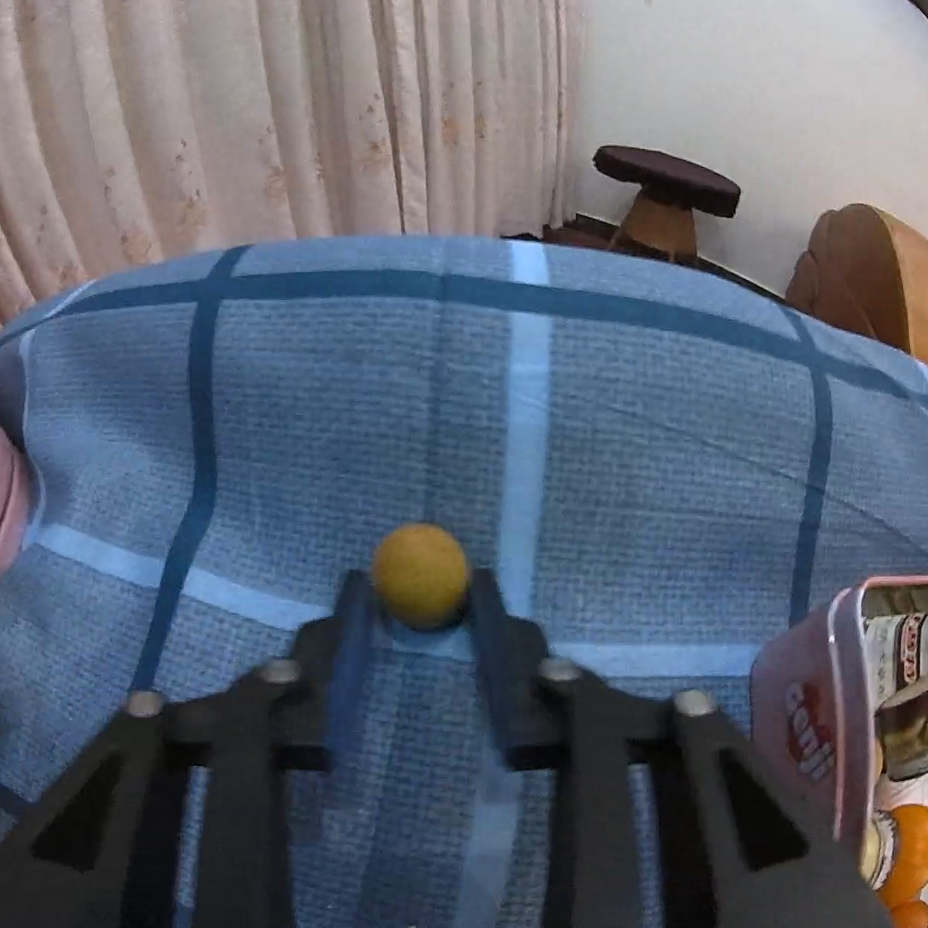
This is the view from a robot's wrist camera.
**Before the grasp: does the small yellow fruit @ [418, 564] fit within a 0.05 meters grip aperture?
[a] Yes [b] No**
a

